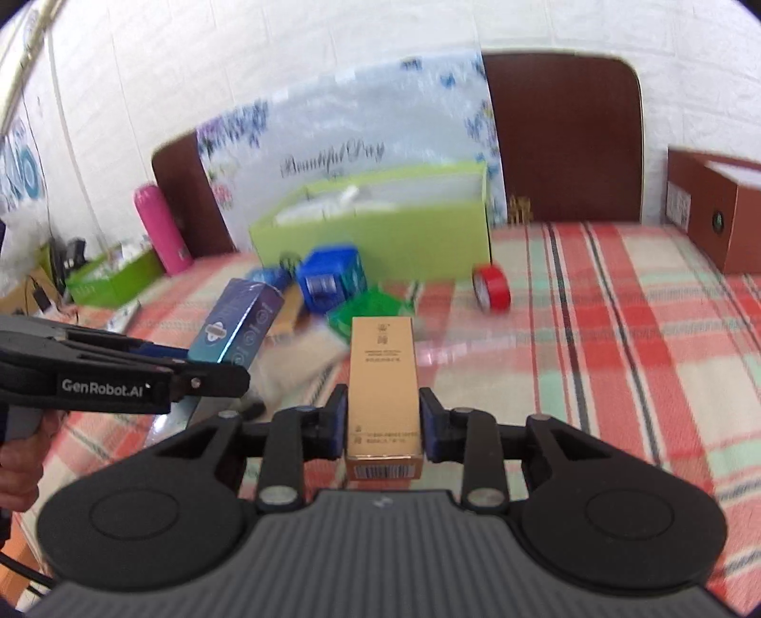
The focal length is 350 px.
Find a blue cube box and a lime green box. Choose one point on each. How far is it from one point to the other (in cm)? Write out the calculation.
Blue cube box: at (331, 275), depth ≈ 34.2 cm
Lime green box: at (434, 236), depth ≈ 34.7 cm
Gap across the image ≈ 10.9 cm
Depth gap = 34.7 − 34.2 = 0.5 cm
Straight-line distance = √(gap across the image² + depth gap²) = √(10.9² + 0.5²) = 10.9 cm
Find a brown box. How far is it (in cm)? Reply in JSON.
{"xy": [384, 447], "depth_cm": 11.6}
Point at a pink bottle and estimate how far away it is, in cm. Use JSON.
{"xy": [151, 207], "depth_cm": 56.2}
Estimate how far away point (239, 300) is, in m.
0.203
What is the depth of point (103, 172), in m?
0.650
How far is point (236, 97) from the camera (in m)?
0.485
